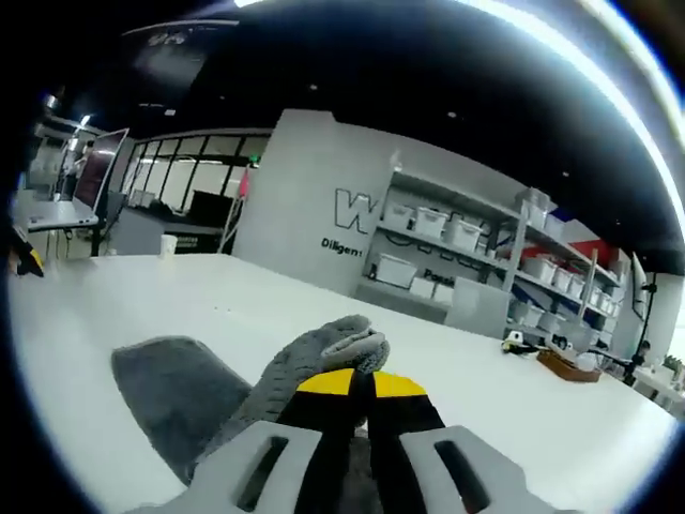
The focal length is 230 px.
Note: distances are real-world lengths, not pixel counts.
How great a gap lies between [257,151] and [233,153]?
51.5cm

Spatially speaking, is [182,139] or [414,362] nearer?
[414,362]

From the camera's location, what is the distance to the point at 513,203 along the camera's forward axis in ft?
8.156

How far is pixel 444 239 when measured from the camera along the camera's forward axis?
2.140 metres

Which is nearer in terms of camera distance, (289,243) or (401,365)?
(401,365)

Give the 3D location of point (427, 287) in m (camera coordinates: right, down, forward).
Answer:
(0.748, 0.216, 2.241)

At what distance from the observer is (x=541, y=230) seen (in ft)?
6.193

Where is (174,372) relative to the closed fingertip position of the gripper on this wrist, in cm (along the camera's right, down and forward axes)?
(-25.2, 8.6, 7.9)

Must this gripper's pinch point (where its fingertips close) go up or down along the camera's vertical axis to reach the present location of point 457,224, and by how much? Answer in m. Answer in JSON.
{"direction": "up", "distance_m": 0.453}

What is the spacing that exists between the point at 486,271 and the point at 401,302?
117.9cm

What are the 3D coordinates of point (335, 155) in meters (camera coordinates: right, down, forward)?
(-0.244, -1.406, 2.630)

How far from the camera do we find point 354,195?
2663 mm

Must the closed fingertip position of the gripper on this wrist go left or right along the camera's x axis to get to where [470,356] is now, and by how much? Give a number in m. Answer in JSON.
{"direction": "right", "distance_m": 0.376}

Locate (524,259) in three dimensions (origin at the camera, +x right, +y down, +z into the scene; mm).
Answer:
(2171, -87, 2297)

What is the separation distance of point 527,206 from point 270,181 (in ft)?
10.116

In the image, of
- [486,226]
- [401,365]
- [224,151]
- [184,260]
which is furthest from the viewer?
[224,151]

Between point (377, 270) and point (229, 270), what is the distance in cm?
167.9

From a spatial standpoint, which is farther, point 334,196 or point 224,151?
point 224,151

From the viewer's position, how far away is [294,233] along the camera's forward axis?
8.942 ft

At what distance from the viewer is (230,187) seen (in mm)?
3325

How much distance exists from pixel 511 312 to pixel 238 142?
199.55 inches

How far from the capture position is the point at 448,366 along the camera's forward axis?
0.533 meters

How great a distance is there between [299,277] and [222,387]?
8.516 feet

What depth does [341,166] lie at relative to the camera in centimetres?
264.1

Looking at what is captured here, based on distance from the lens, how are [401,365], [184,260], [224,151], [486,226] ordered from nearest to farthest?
[401,365]
[184,260]
[486,226]
[224,151]

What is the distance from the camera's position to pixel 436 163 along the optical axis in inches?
101.04

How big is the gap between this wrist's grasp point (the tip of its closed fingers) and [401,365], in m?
0.409
